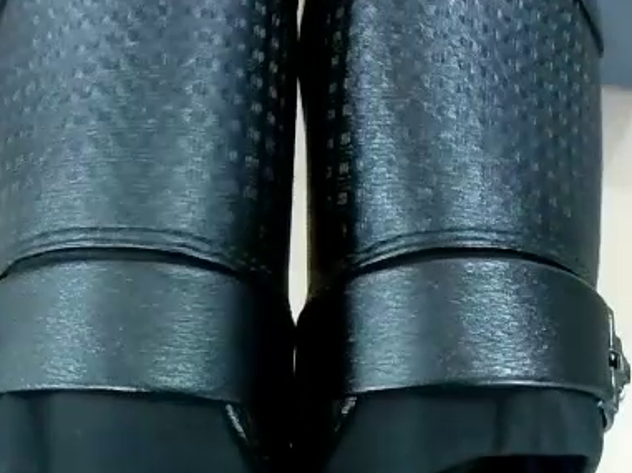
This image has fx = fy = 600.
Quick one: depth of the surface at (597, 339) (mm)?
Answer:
102 mm
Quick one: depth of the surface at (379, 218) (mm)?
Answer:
109 mm
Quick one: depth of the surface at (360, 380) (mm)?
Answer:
100 mm
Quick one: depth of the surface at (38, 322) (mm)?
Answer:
97 mm
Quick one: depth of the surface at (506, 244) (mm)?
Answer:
103 mm
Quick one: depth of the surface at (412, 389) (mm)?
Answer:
96 mm
